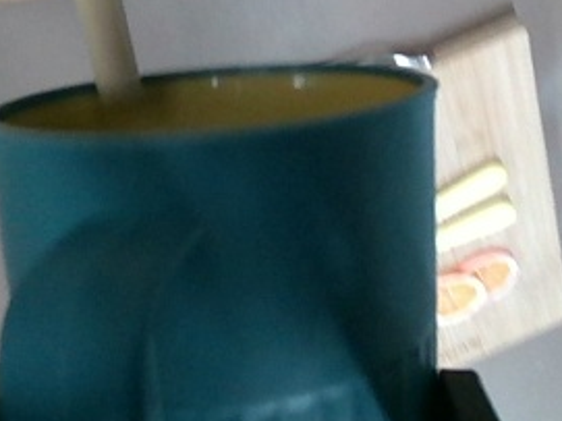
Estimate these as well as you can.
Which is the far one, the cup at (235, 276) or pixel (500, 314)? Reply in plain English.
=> Ranking the cup at (235, 276) and pixel (500, 314) by depth, the farther comes out as pixel (500, 314).
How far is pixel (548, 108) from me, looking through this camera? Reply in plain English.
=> The depth of pixel (548, 108) is 56.0 cm.
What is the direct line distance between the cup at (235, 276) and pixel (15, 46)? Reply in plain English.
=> The real-world distance between the cup at (235, 276) and pixel (15, 46) is approximately 35.5 cm.
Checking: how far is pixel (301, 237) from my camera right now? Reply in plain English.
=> Looking through the camera, pixel (301, 237) is about 11.8 cm away.
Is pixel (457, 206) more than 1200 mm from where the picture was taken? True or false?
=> false
